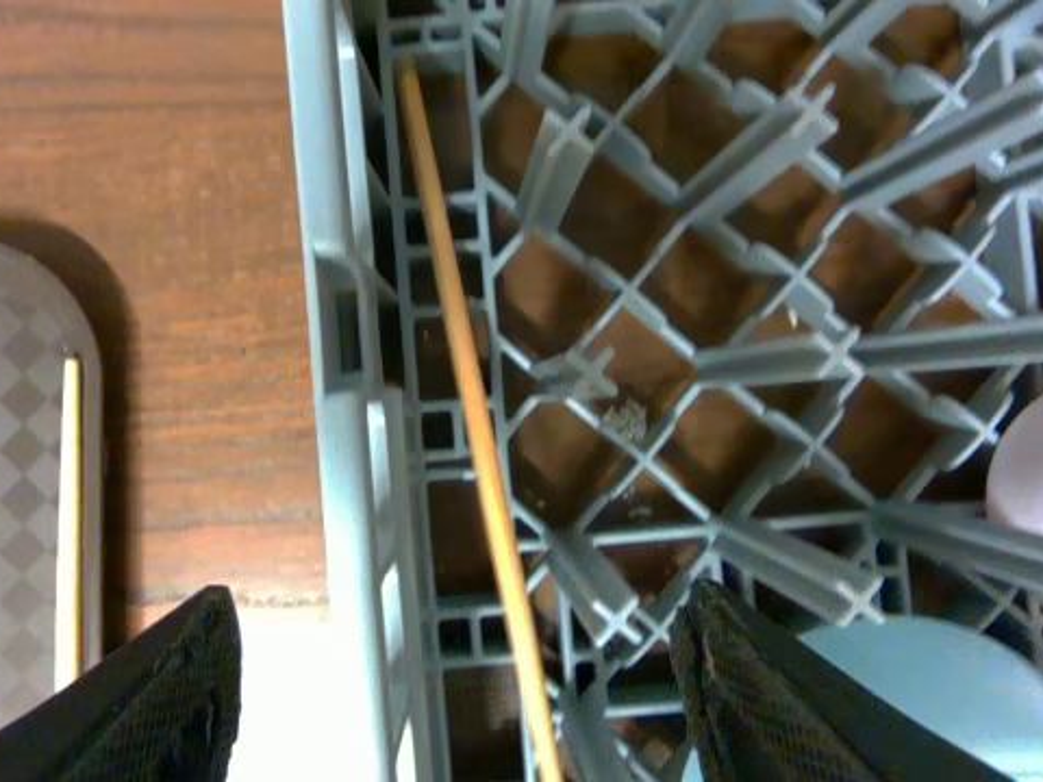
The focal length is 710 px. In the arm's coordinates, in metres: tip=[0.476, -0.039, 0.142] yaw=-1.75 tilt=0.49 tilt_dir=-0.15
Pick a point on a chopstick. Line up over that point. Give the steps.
Chopstick: pixel (500, 533)
Spot straight below the gripper: (455, 519)
Gap right in the picture ≈ 0.013 m
Gap up in the picture ≈ 0.003 m
Picture right, in the arm's axes = (cos(yaw), sin(yaw)) = (cos(-1.75), sin(-1.75)) = (-0.178, -0.984)
Picture up, in the arm's axes = (-sin(yaw), cos(yaw)) = (0.984, -0.178)
Move = gap right × picture right + gap up × picture up = 0.013 × (-0.178, -0.984) + 0.003 × (0.984, -0.178) = (0.001, -0.013) m
New position = tip + move = (0.476, -0.039) + (0.001, -0.013) = (0.477, -0.052) m
Distance to move = √(0.001² + (-0.013)²) = 0.013 m
Lined up before moving (within 0.02 m)? 0.013 < 0.02, so yes
